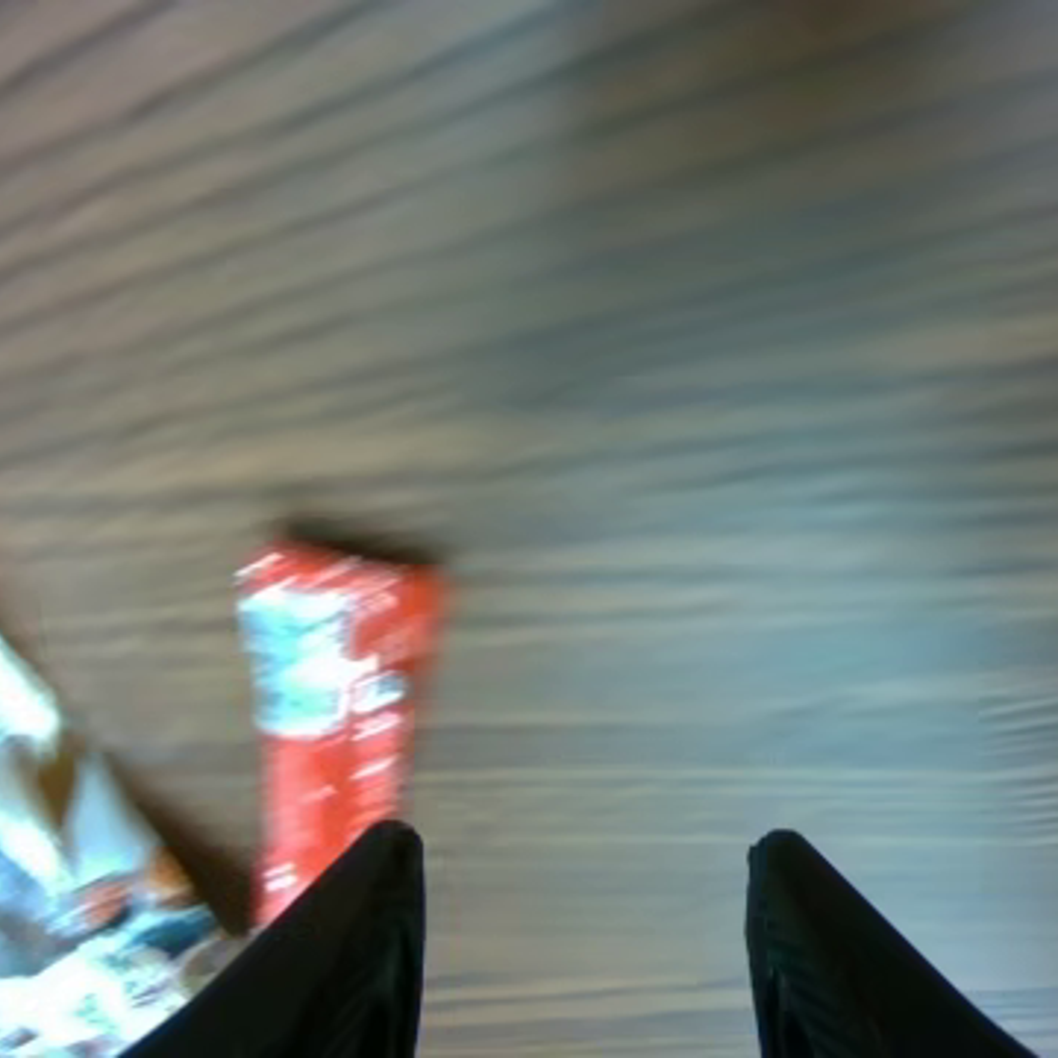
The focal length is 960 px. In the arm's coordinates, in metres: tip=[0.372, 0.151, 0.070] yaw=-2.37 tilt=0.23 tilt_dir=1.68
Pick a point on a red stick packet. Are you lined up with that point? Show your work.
Red stick packet: at (339, 612)
Where the gripper would land: (662, 479)
Error right in the picture ≈ -0.056 m
Error up in the picture ≈ -0.028 m
Picture right, in the arm's axes = (cos(yaw), sin(yaw)) = (cos(-2.37), sin(-2.37)) = (-0.717, -0.697)
Picture up, in the arm's axes = (-sin(yaw), cos(yaw)) = (0.697, -0.717)
Move = error right × picture right + error up × picture up = -0.056 × (-0.717, -0.697) + (-0.028) × (0.697, -0.717) = (0.021, 0.059) m
Target = tip + move = (0.372, 0.151) + (0.021, 0.059) = (0.393, 0.210) m
Distance to move = √(0.021² + 0.059²) = 0.063 m
Lined up (within 0.02 m)? 0.063 ≥ 0.02, so no
